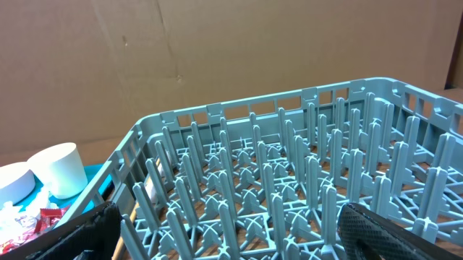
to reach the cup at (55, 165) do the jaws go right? No
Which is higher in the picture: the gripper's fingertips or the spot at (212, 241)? The gripper's fingertips
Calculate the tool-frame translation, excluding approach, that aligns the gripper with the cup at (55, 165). 29.0 centimeters to the left; 14.3 centimeters down
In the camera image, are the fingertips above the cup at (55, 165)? No
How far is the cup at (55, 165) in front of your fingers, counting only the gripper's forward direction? Around 25.1 centimeters
